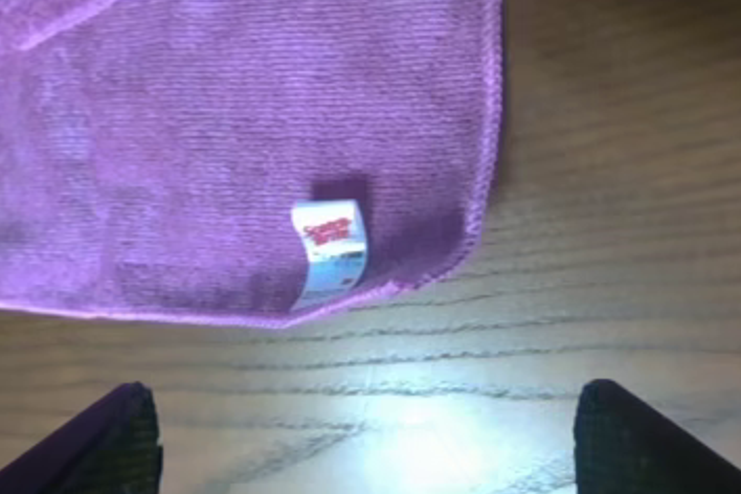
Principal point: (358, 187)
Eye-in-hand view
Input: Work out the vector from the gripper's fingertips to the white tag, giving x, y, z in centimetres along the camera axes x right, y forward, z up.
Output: (-0.9, 11.8, 2.4)
